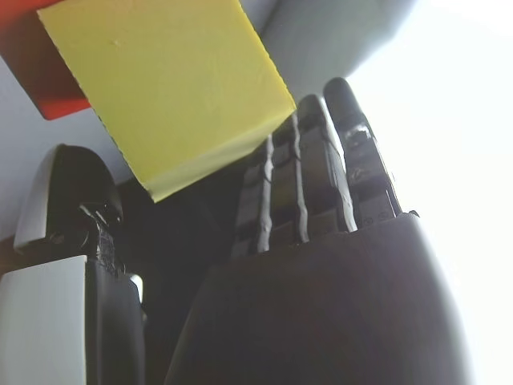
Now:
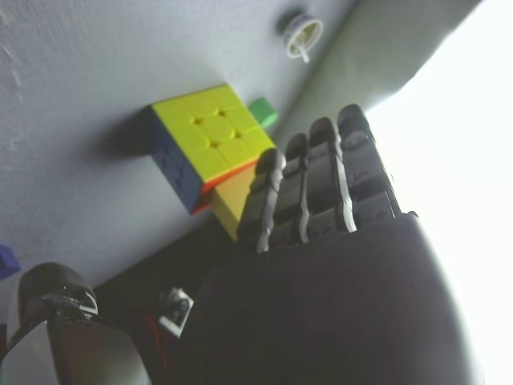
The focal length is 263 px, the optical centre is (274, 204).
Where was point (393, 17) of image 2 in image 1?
out of view
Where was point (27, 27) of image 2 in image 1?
out of view
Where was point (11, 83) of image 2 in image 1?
out of view
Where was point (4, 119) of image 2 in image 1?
out of view
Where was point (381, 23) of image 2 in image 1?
out of view
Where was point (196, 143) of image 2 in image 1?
out of view
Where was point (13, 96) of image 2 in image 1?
out of view
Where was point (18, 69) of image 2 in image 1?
out of view
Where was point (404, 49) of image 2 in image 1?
out of view
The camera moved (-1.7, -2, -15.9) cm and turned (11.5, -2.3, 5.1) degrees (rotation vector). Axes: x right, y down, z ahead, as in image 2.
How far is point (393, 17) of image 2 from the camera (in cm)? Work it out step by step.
Match in image 1: out of view, so can't triangulate
Depth ≈ 28.3 cm
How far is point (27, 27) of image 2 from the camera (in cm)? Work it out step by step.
Match in image 1: out of view, so can't triangulate
Depth ≈ 12.8 cm
